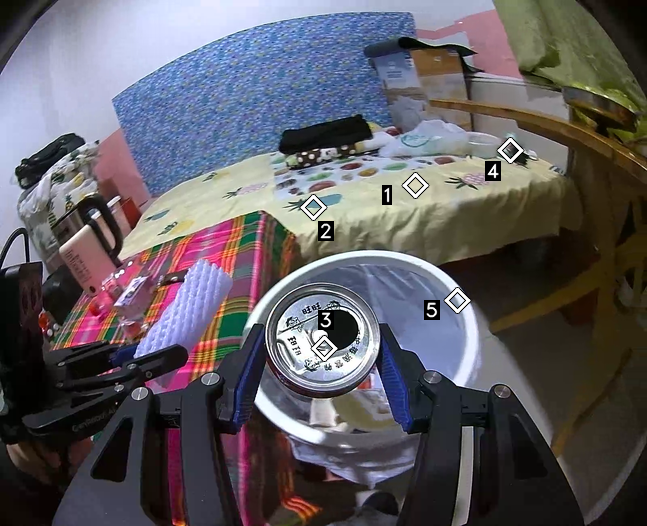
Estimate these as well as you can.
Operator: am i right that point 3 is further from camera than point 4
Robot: No.
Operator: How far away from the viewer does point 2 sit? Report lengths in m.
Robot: 0.675 m.
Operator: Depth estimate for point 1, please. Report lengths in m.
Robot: 0.660 m.
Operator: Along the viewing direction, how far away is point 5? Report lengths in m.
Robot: 0.229 m.
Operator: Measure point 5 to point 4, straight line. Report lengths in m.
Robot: 0.966 m.
